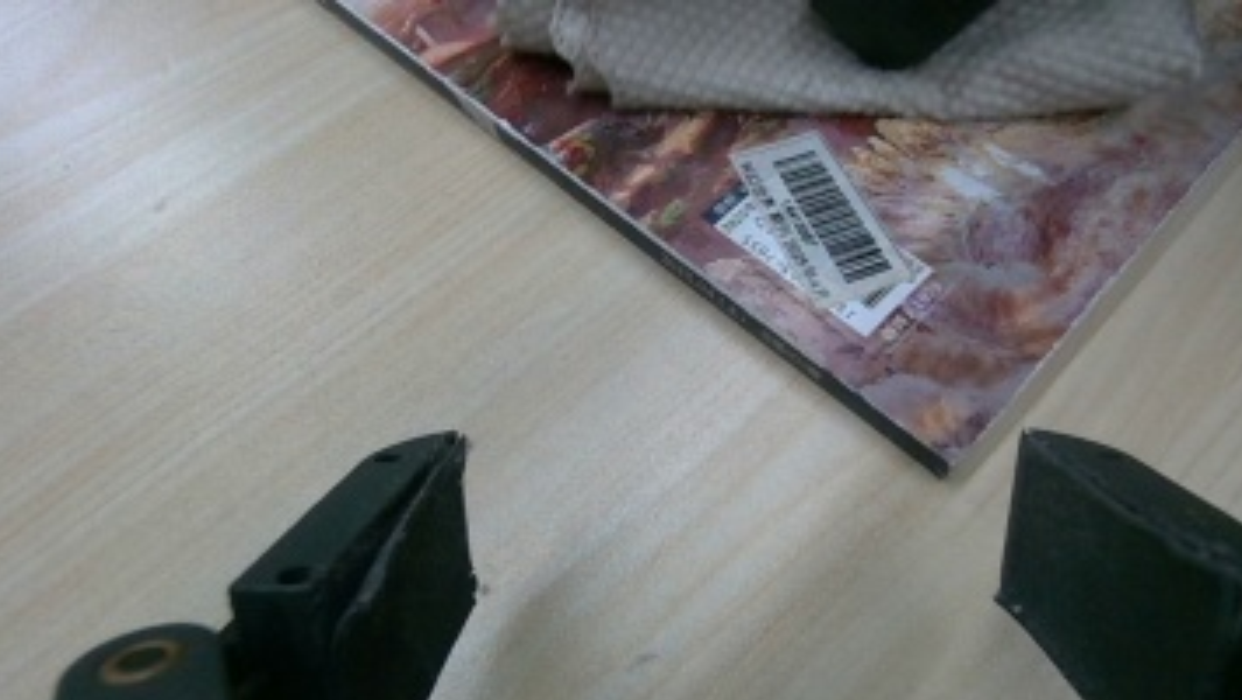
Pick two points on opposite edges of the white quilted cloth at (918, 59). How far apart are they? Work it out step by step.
Physical size ≈ 13.0 cm
Opposite edges: (565, 59), (1201, 59)
Size in pixels = 1201 - 565 = 636 px
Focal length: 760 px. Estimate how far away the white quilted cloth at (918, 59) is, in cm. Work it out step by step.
Depth = focal length × physical size / size in pixels = 760 × 13.0 / 636 = 15.5 cm
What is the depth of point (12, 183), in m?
0.159
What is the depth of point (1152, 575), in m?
0.068
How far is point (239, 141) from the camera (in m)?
0.163
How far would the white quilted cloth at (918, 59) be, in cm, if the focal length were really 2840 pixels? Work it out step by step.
Depth = focal length × physical size / size in pixels = 2840 × 13.0 / 636 = 58.1 cm
